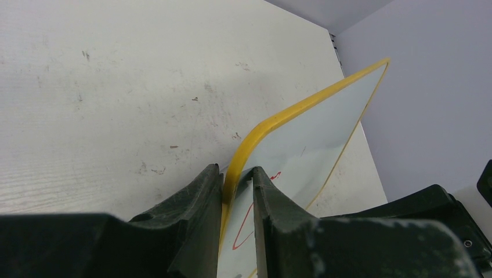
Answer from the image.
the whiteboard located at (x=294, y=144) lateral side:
Right.
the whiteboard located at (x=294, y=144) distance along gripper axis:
3.2 cm.
